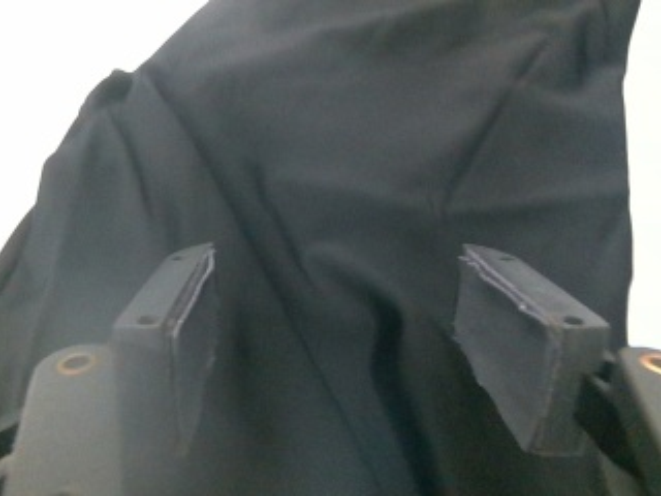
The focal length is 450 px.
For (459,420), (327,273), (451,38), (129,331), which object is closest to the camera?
(129,331)

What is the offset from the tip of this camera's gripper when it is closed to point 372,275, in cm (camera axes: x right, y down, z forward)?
(1.4, 0.3, 4.2)

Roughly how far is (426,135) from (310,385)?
10.7cm

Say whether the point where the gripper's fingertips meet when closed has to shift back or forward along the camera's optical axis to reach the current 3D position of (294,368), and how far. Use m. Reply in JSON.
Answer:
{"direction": "forward", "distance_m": 0.028}

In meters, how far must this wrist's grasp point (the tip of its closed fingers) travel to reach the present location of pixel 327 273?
0.046

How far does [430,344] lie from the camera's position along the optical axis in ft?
0.448

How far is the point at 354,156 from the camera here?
0.181 m

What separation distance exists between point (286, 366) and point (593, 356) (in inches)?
3.57

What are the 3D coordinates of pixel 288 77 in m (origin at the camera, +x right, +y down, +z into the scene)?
(-0.019, -0.076, 0.198)

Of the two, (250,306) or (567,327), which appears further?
(250,306)

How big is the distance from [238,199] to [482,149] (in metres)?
0.097

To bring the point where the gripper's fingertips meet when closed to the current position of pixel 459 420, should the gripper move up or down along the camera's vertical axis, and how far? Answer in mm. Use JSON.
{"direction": "down", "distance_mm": 40}

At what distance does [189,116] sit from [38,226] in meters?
0.076

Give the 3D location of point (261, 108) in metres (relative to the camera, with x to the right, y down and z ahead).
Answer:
(-0.030, -0.060, 0.192)

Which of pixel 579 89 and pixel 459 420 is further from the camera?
pixel 579 89

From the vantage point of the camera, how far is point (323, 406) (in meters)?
0.132

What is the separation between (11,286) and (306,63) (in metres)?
0.151

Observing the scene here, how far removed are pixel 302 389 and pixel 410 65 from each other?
14.5 centimetres

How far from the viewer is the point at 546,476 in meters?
0.113

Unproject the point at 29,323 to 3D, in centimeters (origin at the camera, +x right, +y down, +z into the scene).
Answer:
(-10.6, 2.7, 15.0)

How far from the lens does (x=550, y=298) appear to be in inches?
3.20

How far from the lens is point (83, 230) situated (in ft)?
0.555

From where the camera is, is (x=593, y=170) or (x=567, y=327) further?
(x=593, y=170)

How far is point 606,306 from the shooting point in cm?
13.2

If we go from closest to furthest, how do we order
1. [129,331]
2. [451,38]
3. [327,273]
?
[129,331]
[327,273]
[451,38]

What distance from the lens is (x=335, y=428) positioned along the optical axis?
12.7 centimetres

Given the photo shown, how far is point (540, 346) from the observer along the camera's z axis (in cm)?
7.7
